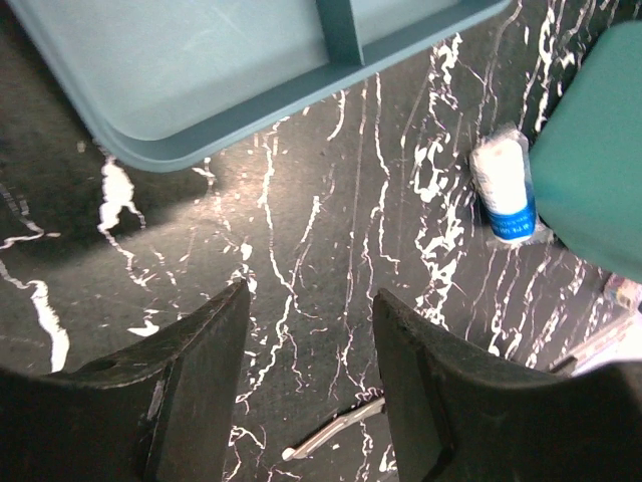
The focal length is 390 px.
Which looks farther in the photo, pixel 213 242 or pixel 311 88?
pixel 213 242

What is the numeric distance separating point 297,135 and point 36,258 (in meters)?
0.12

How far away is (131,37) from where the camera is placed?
0.14m

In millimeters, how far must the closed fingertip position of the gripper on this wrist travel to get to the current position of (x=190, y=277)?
73

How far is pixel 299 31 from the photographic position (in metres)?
0.17

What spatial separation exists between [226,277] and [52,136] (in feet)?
0.32

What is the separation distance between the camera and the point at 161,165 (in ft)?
0.45

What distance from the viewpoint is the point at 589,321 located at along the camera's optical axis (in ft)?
1.91

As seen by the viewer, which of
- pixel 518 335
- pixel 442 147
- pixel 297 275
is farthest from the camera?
pixel 518 335

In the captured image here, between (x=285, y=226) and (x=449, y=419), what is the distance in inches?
6.16

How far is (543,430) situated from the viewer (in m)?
0.04

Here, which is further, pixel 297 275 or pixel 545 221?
pixel 545 221

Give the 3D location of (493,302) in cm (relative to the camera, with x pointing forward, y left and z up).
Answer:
(38.1, -17.4, -5.7)

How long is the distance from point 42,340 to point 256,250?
102mm

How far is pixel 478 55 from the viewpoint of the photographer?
0.24 m

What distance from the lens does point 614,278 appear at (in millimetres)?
539

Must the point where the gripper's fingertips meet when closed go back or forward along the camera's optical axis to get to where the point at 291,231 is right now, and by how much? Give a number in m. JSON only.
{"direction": "forward", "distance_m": 0.066}

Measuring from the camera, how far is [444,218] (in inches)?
11.20

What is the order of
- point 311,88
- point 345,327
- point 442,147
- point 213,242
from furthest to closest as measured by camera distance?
point 345,327, point 442,147, point 213,242, point 311,88

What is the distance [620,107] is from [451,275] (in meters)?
0.16

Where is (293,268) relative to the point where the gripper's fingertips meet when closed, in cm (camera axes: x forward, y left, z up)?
(7.7, 1.0, 0.5)

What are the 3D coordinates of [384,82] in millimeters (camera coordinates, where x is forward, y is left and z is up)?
(208, -38, 85)

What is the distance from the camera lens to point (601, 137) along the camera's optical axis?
0.854 ft

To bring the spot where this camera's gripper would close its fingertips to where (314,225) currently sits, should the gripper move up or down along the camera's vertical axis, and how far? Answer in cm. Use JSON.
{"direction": "up", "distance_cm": 2.9}

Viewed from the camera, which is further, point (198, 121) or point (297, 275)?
point (297, 275)

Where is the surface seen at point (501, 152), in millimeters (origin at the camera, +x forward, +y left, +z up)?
(256, -122, 60)

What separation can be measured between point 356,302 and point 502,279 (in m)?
0.18
